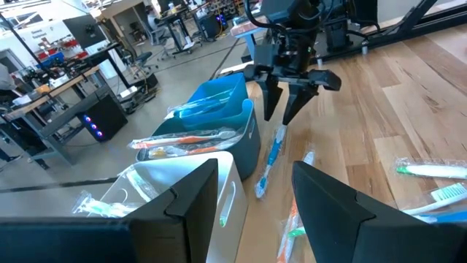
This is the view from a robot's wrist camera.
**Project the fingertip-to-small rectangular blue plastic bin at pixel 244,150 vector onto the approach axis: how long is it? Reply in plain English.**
It's 22.4 centimetres.

